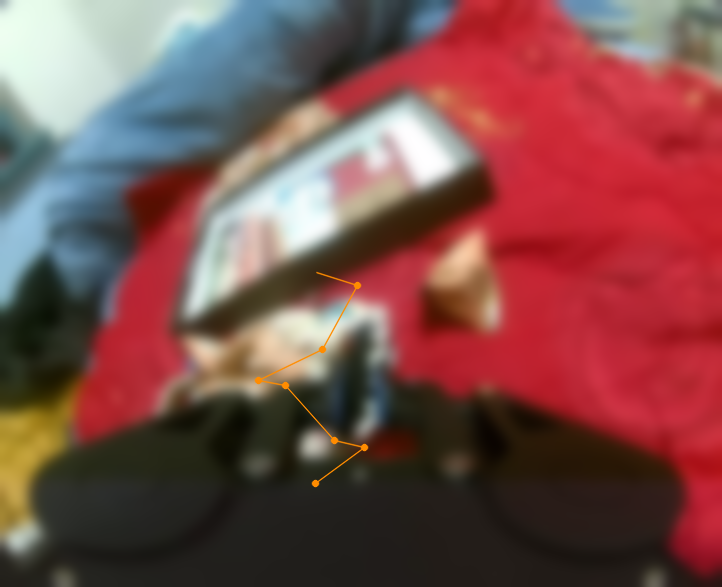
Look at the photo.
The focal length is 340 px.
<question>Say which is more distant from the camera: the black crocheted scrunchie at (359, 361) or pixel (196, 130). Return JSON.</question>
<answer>{"value": "pixel (196, 130)"}</answer>
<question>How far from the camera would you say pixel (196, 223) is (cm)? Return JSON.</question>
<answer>{"value_cm": 52.4}</answer>
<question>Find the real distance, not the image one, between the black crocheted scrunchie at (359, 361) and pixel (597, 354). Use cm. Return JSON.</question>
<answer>{"value_cm": 12.3}</answer>
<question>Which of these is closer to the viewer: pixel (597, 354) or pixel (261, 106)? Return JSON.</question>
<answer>{"value": "pixel (597, 354)"}</answer>
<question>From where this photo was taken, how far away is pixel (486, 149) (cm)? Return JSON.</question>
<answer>{"value_cm": 27.6}</answer>
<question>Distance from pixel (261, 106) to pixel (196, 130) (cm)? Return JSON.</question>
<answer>{"value_cm": 14.0}</answer>
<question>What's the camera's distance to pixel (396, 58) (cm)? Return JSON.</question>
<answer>{"value_cm": 56.0}</answer>
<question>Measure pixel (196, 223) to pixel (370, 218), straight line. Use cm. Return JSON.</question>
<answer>{"value_cm": 41.4}</answer>
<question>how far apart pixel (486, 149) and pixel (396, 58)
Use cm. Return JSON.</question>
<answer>{"value_cm": 43.5}</answer>
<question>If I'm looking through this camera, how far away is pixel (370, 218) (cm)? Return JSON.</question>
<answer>{"value_cm": 23.2}</answer>
